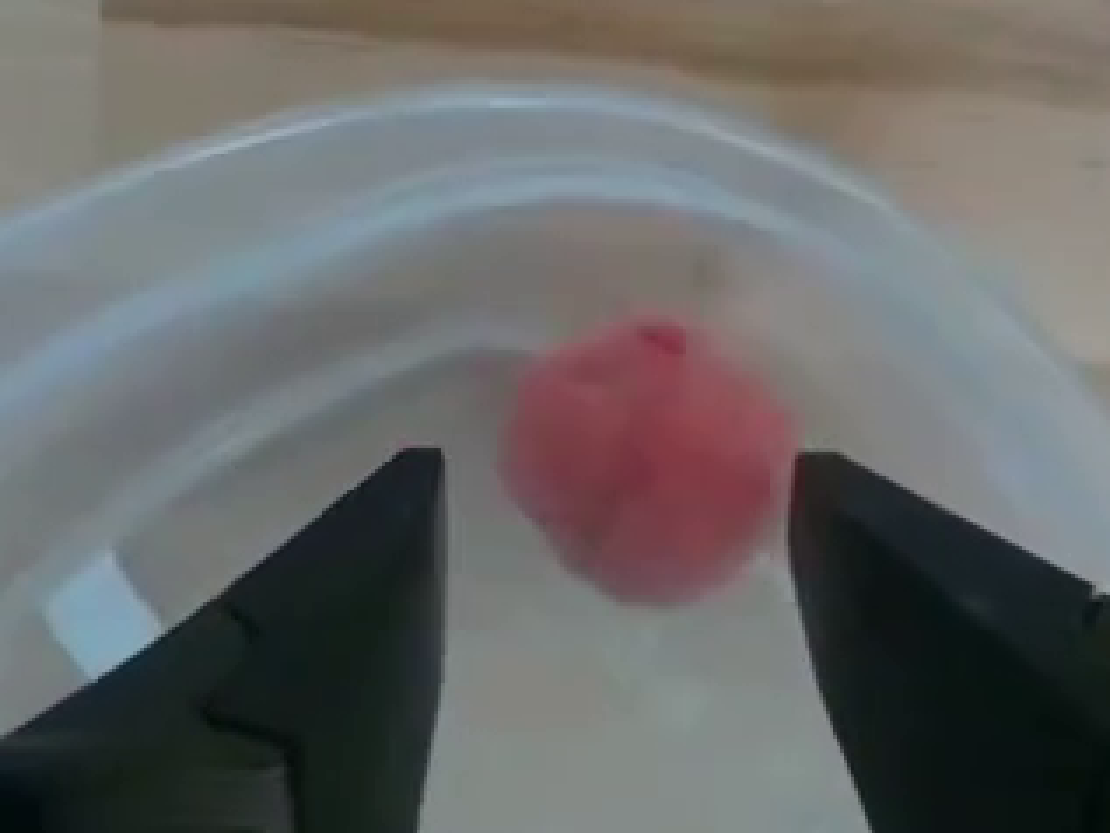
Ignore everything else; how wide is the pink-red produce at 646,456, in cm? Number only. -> 3.3
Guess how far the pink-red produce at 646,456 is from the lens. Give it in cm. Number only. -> 13.7
